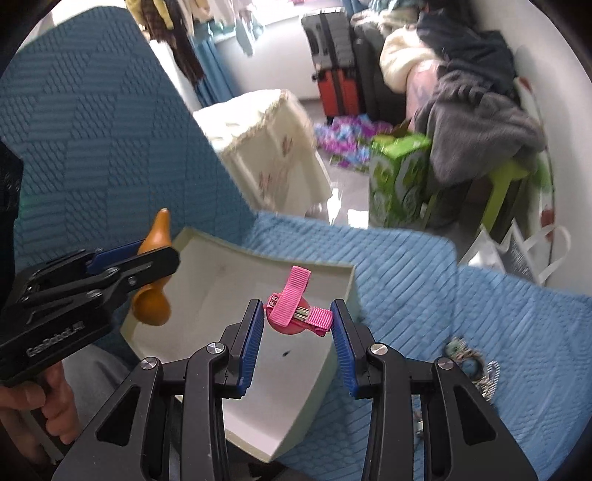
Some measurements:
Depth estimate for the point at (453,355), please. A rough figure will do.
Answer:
19 centimeters
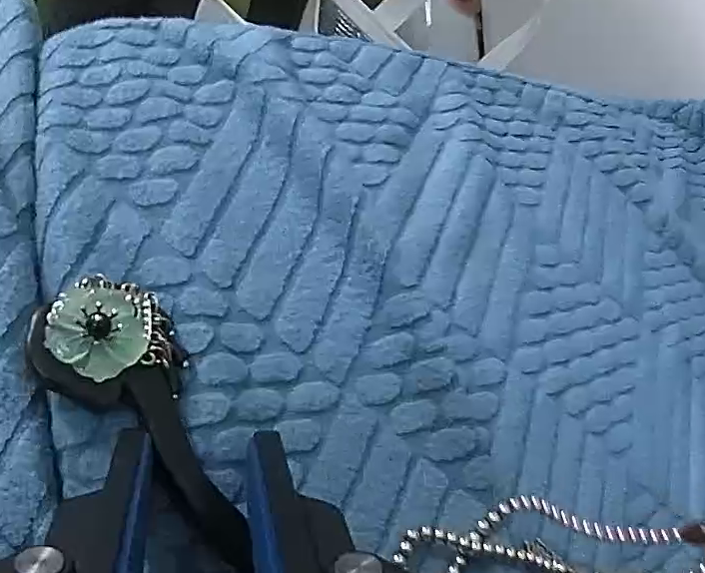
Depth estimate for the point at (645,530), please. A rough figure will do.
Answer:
17 centimeters
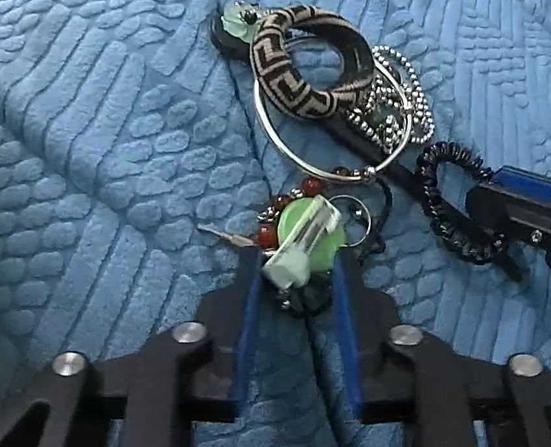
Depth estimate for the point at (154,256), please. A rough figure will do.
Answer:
13 centimeters
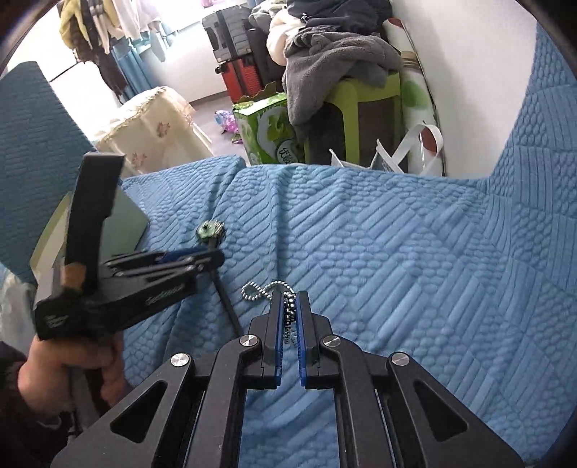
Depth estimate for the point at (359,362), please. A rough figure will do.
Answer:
7 centimeters
